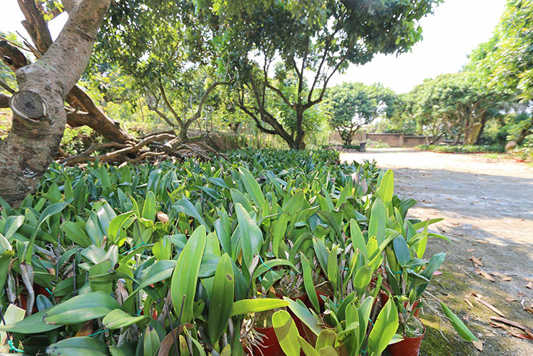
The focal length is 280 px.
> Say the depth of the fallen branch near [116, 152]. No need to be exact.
424 centimetres.
